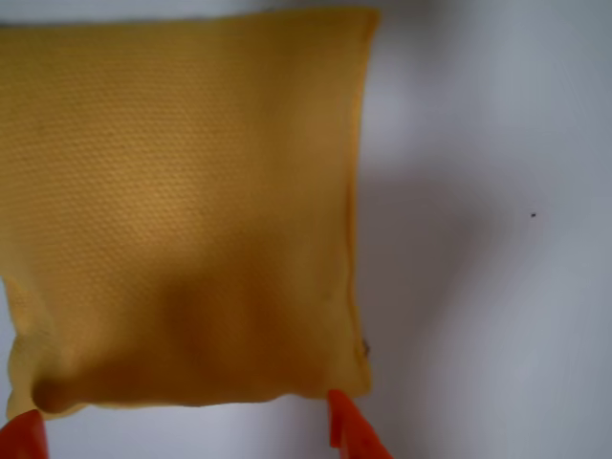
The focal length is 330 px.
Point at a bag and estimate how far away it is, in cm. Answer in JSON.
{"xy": [183, 201], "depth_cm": 7.6}
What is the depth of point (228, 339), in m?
0.090
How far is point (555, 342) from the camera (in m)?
0.117
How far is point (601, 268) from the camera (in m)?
0.108
